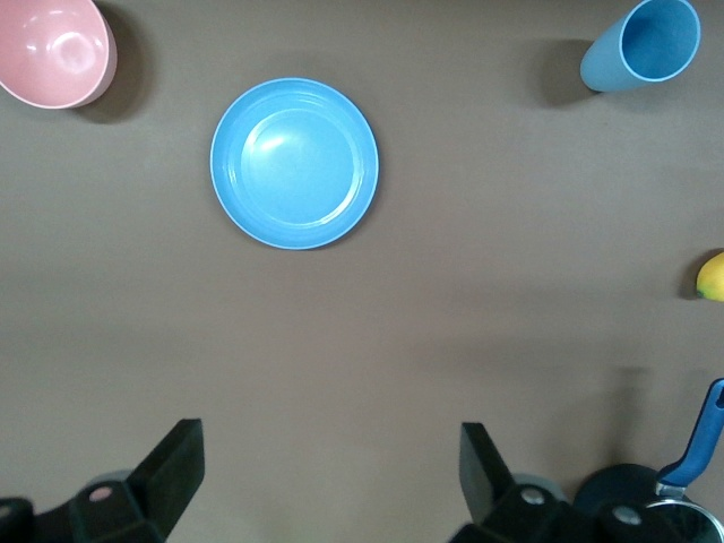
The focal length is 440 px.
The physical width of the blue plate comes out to 8 inches.
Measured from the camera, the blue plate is 21 inches away.
